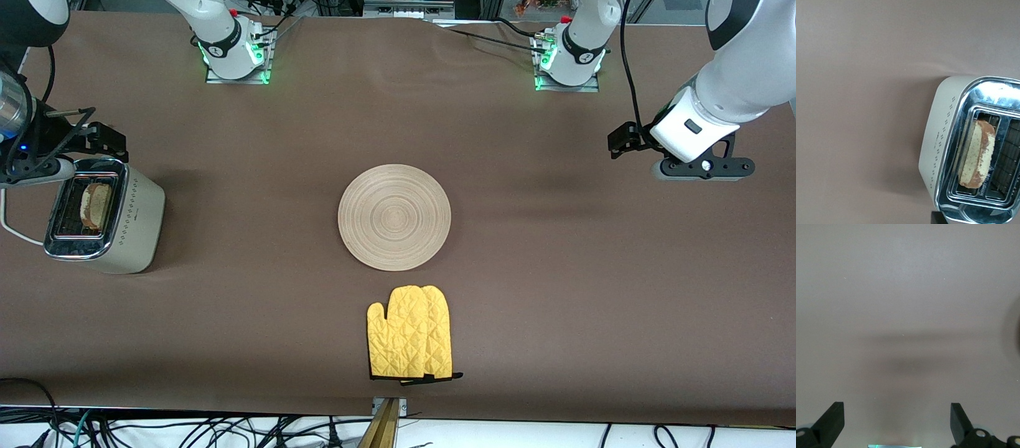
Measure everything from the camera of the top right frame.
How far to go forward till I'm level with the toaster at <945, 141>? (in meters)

0.228 meters

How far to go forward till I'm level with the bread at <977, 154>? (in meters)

0.176 meters

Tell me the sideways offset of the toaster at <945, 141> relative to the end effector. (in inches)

Right by 4.8 inches

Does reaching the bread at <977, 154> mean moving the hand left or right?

Right

